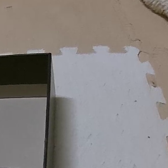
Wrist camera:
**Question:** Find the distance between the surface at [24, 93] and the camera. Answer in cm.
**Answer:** about 25.2 cm

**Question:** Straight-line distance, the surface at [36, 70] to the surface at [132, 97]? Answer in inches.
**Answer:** about 4.9 in

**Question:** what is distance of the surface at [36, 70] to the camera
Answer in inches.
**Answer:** about 8.5 in

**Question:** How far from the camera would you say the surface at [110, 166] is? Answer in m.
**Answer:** about 0.211 m

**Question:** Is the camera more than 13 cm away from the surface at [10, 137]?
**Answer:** yes

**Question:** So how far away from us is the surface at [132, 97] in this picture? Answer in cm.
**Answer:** about 27.1 cm

